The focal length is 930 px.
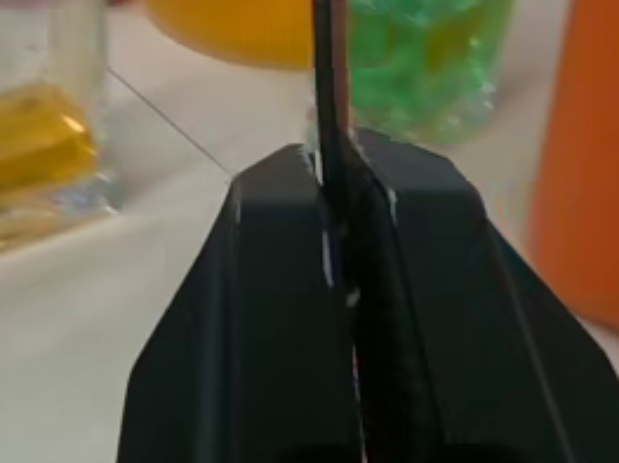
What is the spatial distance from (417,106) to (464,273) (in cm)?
35.6

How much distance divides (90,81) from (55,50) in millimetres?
21

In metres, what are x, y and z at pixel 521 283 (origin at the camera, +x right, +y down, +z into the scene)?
(0.016, 0.004, 0.072)

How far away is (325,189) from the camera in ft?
0.283

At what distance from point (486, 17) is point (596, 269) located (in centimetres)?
14.4

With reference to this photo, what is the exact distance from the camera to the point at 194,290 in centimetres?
7.3

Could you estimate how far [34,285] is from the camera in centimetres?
36.1

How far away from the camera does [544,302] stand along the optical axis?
7.1cm

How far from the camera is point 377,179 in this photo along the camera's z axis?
79 mm

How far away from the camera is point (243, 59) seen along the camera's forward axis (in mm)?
491

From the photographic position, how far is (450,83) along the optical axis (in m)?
0.434

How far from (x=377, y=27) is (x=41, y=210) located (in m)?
0.162

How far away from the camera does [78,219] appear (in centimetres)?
38.8

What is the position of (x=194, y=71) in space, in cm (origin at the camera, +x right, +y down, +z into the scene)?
(-6.2, -8.5, 48.4)

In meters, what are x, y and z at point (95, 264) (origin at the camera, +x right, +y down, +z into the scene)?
(-0.087, 0.013, 0.374)

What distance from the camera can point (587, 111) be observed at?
0.315 meters
